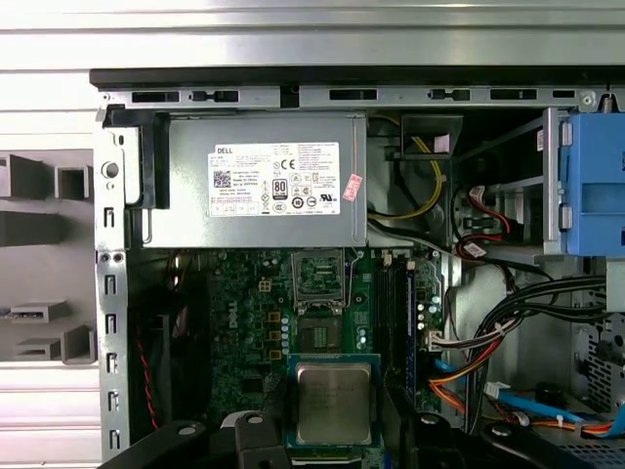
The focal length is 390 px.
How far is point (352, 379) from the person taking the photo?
5.95 inches

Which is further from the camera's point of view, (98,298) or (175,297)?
(175,297)

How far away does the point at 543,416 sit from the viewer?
33.2 centimetres

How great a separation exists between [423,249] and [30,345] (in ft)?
1.254

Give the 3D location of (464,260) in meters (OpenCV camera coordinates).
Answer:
(0.152, 0.020, 0.384)

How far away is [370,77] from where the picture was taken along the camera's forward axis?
0.214m

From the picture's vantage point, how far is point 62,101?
0.385 meters

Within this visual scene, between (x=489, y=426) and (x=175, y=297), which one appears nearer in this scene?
(x=489, y=426)

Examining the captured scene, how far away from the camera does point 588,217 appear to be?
0.218m

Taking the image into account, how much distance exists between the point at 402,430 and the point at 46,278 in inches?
15.63

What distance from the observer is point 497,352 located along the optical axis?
39.5 centimetres

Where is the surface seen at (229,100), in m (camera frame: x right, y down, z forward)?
(-0.046, -0.079, 0.218)

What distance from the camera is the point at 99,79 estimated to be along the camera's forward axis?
0.697 feet

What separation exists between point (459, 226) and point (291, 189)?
8.49 inches

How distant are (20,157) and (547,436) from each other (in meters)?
0.519

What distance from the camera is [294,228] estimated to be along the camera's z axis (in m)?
0.230

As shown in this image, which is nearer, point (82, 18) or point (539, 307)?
point (539, 307)

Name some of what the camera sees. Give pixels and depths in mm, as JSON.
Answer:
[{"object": "cpu", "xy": [333, 399], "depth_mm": 152}, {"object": "green motherboard", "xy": [250, 322], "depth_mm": 373}, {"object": "grey power supply", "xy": [259, 181], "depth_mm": 229}, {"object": "metal-framed socket", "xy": [318, 328], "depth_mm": 373}]
